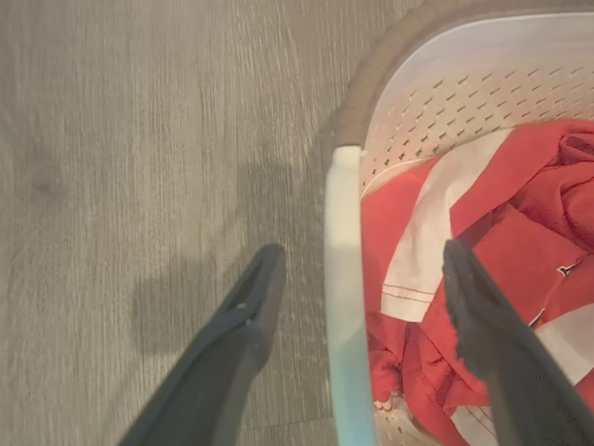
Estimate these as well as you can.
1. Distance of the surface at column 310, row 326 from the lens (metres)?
~0.272 m
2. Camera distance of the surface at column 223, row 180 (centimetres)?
~28.3 cm
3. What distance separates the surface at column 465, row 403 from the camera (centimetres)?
~20.5 cm
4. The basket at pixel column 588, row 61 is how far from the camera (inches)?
~6.8 in
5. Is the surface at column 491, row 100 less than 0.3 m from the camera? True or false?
true
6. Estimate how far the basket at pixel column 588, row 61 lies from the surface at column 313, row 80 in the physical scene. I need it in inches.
~7.0 in
